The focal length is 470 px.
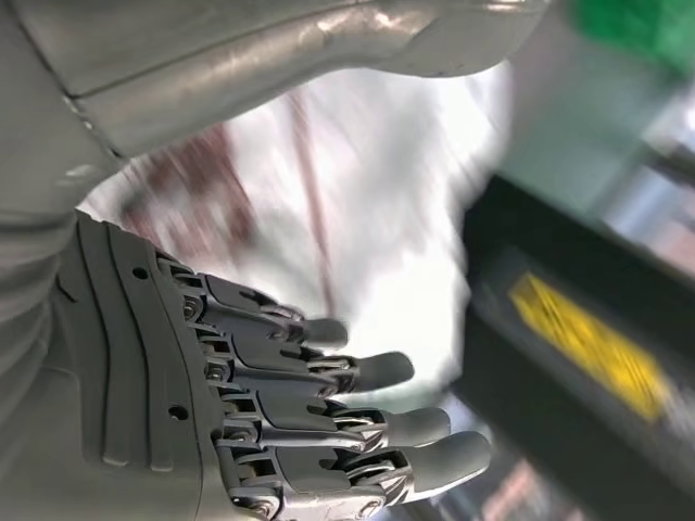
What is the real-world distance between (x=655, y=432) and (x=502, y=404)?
0.08 meters

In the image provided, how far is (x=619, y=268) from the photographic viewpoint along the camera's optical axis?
279 mm

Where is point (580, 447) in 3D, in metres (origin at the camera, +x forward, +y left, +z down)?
(0.242, -0.127, 0.102)

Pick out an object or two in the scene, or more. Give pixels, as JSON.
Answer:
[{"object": "white parcel", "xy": [373, 218]}]

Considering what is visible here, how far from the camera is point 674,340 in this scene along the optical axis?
0.24m

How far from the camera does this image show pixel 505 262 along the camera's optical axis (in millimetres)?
312

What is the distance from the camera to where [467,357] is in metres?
0.29

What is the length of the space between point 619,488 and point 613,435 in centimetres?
2.6

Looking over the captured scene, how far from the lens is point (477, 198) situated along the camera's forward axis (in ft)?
1.14

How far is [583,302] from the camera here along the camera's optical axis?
0.912ft

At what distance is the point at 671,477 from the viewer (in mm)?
218

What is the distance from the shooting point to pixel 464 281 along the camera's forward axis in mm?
319

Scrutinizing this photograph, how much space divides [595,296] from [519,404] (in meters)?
0.08

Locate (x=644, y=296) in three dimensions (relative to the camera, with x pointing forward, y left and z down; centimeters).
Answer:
(26.6, -17.9, 2.2)

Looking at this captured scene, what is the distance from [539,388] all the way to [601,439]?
0.04m
